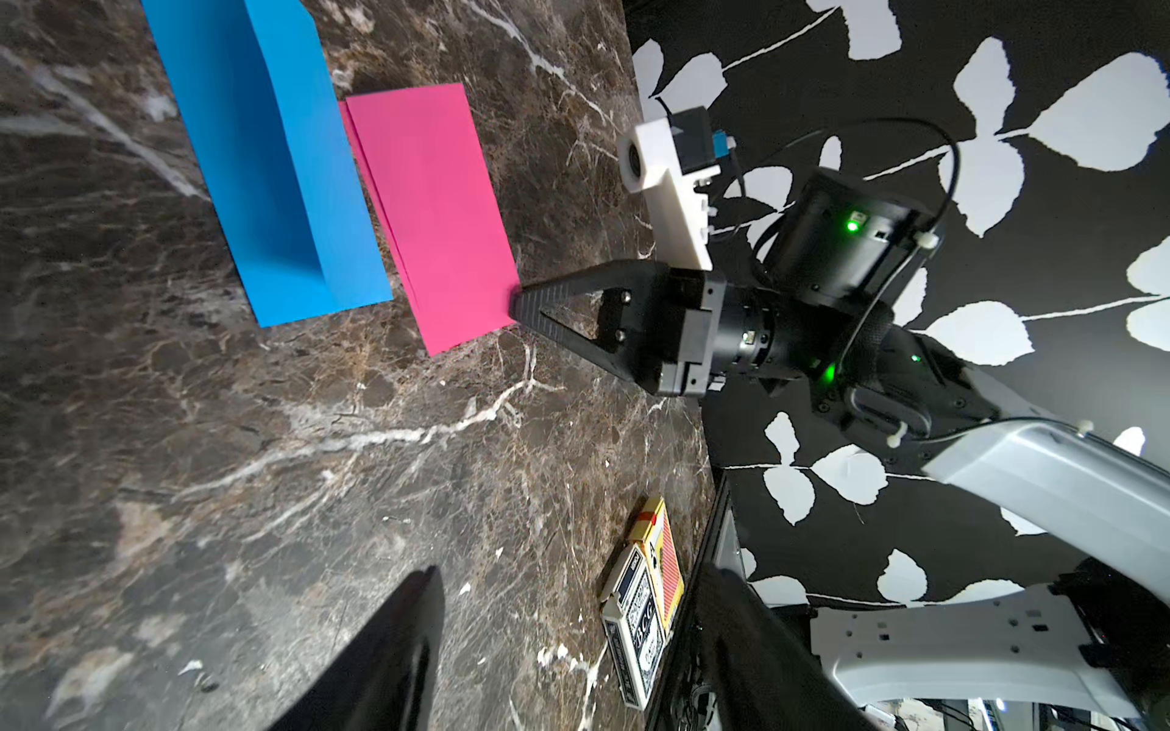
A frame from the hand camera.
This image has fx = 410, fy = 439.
The width of the pink paper at 408,128 is fifty-seven millimetres.
